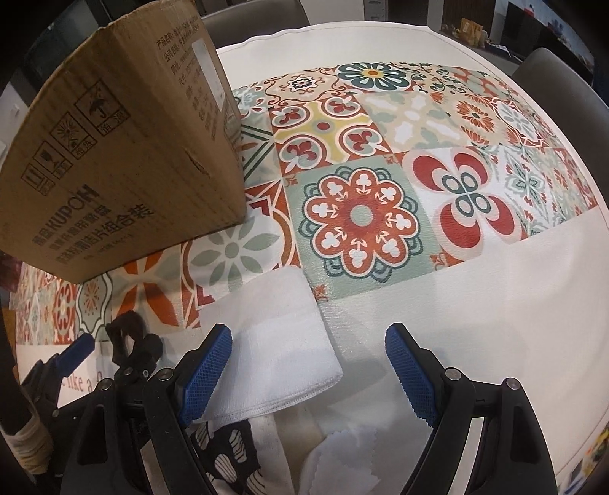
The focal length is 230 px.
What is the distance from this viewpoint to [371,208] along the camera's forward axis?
0.154m

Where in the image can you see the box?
[122, 171]

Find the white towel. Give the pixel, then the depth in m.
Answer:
(274, 343), 0.106 m

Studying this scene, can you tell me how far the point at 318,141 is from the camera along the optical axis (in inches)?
7.19

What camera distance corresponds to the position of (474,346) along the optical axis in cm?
11.5

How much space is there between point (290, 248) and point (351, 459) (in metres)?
0.140

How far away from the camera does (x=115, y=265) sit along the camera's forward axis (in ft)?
0.538

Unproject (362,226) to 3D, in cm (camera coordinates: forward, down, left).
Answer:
(15.2, -2.4, -3.6)

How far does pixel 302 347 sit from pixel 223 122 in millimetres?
149

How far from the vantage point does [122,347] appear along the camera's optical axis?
13.9 centimetres

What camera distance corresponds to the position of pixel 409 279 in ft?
0.446

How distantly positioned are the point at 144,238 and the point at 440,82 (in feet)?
1.229

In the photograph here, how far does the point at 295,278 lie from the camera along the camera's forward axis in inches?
5.53

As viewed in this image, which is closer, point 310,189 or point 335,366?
point 335,366

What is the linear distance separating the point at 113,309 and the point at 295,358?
18.7cm

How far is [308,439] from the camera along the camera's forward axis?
0.112 m

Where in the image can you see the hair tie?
(128, 328)

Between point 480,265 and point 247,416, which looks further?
point 480,265

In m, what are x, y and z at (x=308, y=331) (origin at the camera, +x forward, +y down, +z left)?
(0.106, 0.032, 0.000)

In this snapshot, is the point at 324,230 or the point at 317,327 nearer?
the point at 317,327
